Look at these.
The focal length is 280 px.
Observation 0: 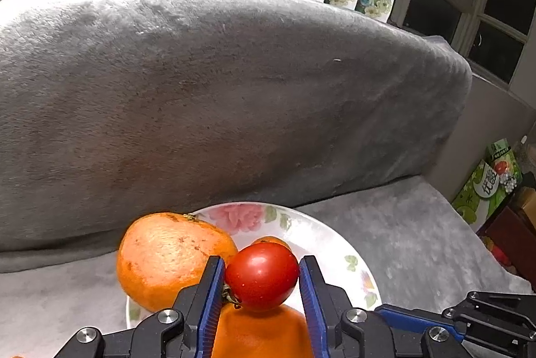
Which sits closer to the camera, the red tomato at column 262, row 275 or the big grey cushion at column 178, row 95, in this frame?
red tomato

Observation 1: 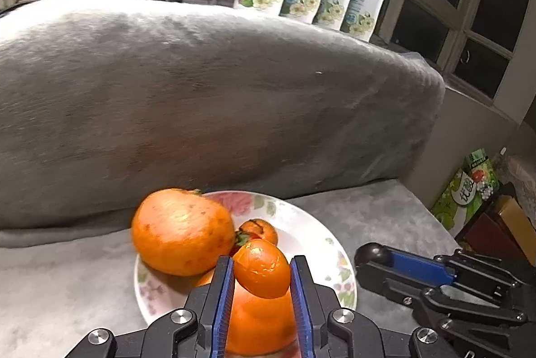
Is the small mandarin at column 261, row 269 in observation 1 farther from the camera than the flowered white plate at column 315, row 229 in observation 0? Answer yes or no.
no

